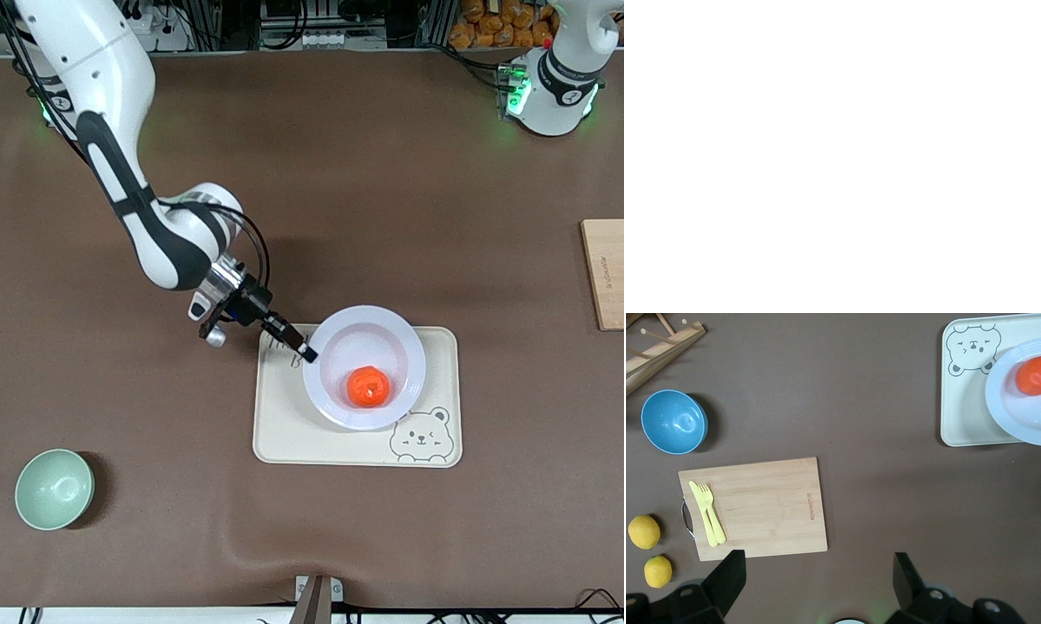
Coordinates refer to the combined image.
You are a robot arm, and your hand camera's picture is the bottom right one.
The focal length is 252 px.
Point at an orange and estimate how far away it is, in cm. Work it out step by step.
Pixel: (1029, 376)
Opposite edges: (1028, 360), (1028, 394)
Span in pixels = 394 - 360 = 34 px
Physical span ≈ 7.2 cm
Distance = focal length * physical span / span in pixels = 252 * 7.2 / 34 = 53.4 cm
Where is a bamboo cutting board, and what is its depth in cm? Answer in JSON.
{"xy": [755, 507], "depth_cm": 60.8}
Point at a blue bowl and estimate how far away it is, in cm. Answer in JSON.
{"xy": [674, 421], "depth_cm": 56.3}
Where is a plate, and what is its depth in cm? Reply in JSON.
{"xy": [1015, 398], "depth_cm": 55.5}
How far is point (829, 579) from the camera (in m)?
0.659
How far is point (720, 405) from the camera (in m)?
0.568
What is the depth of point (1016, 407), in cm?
55.9
